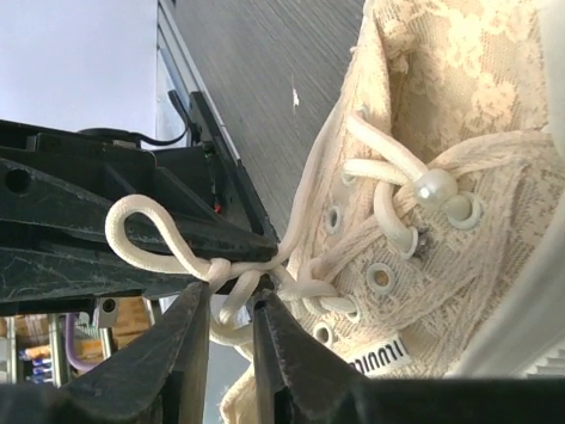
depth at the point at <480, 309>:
12 centimeters.
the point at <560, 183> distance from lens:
10 centimeters.
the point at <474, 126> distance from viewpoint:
14 centimeters.
